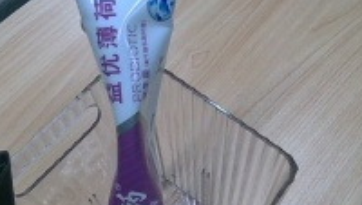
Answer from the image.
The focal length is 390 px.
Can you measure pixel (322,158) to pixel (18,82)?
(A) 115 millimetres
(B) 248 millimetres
(B) 248 millimetres
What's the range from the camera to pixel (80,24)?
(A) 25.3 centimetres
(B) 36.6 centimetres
(B) 36.6 centimetres
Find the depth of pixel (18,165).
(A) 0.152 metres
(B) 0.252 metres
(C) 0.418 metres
(A) 0.152 metres
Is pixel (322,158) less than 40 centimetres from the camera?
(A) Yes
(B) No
(A) Yes
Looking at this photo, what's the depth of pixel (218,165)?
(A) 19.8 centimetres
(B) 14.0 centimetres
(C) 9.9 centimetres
(A) 19.8 centimetres
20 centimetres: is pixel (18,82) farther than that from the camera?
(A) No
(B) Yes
(B) Yes
